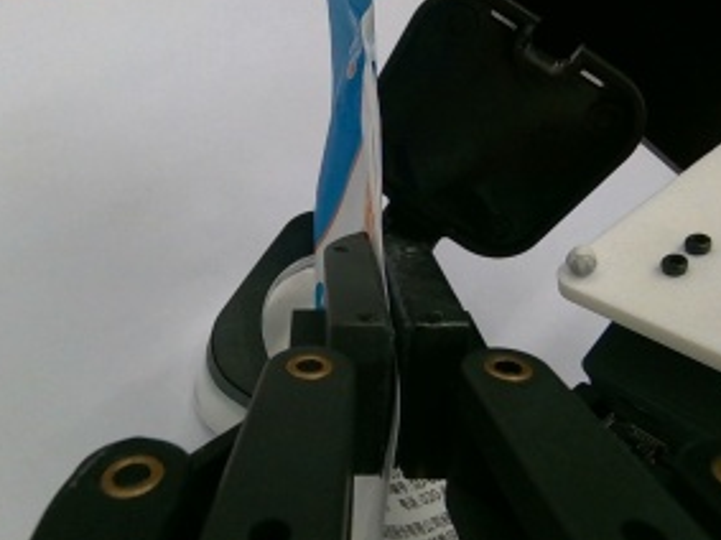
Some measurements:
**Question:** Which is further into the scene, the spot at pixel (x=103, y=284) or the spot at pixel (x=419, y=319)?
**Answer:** the spot at pixel (x=103, y=284)

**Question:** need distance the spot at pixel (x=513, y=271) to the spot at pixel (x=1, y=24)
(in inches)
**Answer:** 12.2 inches

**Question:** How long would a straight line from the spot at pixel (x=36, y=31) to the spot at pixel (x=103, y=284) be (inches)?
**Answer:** 6.1 inches

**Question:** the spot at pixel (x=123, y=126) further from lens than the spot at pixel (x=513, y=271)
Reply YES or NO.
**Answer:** NO

